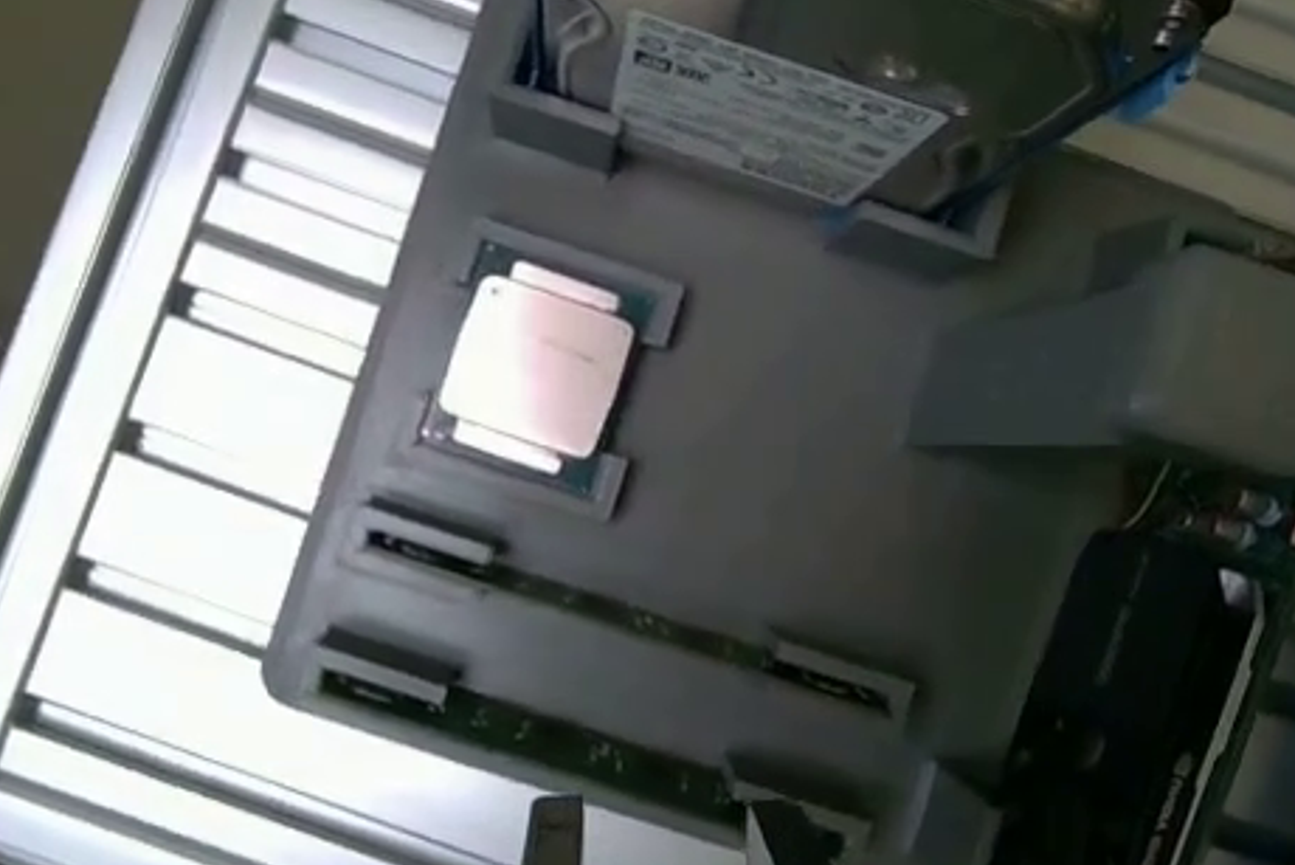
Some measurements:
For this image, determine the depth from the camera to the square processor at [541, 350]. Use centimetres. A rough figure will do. Somewhere near 28 centimetres.
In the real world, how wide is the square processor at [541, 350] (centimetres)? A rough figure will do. Just about 4 centimetres.
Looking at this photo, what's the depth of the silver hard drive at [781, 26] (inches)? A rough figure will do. Its depth is about 8 inches.
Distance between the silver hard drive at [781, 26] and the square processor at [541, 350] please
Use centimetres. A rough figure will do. Estimated: 12 centimetres.
